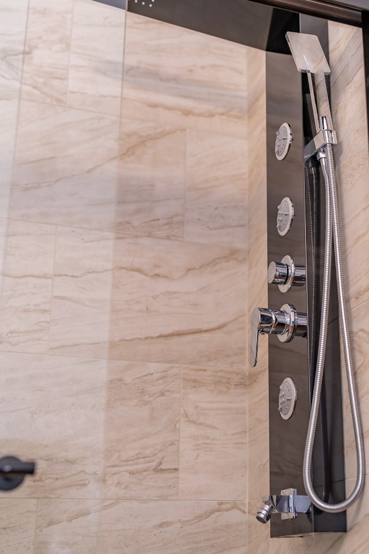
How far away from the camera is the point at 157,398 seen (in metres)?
1.59

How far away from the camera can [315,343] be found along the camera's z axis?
1.31 meters

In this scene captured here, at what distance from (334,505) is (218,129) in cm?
111

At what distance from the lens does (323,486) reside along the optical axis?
123 cm

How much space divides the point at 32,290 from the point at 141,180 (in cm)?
44

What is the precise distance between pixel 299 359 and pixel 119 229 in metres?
0.60

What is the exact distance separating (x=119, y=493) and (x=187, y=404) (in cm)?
27

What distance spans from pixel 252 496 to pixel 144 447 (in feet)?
0.95

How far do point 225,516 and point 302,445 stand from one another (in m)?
0.39

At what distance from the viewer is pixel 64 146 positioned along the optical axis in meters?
1.65

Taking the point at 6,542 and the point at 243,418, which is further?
the point at 243,418

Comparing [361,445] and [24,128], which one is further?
[24,128]

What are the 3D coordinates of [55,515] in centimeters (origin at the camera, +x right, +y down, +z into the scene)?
(-28, 52, 142)

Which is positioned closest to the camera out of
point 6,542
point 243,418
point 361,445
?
point 361,445

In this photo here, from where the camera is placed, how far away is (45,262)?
1.55 metres

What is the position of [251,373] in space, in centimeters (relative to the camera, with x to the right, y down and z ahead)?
(17, 25, 168)

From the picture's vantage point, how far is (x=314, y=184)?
1.40m

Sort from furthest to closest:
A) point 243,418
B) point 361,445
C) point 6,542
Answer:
point 243,418
point 6,542
point 361,445

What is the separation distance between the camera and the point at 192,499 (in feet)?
5.08

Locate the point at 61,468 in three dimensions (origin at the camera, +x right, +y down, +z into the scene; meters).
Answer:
(-0.27, 0.42, 1.44)

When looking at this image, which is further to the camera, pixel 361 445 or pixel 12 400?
pixel 12 400

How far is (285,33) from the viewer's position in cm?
147

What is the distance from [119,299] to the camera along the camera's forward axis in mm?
1620
